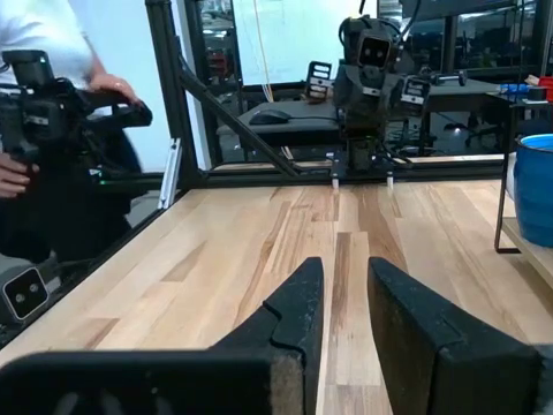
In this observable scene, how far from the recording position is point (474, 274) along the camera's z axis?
408mm

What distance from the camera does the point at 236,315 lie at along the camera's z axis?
1.283ft

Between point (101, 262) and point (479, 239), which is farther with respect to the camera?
point (101, 262)

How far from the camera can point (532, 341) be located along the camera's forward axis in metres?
0.304

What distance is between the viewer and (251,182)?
2.608 ft

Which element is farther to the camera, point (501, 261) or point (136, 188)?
point (136, 188)

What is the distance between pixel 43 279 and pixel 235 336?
1.503 feet

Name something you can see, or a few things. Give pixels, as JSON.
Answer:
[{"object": "person", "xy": [17, 34]}]

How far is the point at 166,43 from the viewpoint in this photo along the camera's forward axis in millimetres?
709

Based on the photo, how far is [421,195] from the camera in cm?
65.1

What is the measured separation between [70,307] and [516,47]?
3.379 m

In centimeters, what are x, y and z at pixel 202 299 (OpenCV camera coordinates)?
(-8.1, 10.2, 42.6)

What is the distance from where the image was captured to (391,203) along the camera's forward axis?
0.629 meters

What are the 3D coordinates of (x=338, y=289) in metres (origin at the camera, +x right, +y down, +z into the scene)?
(0.069, 0.092, 0.411)

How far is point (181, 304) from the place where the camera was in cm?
42.1

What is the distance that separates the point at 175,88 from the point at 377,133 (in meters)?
0.397

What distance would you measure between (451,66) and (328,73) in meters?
1.261

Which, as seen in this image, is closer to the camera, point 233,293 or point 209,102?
point 233,293
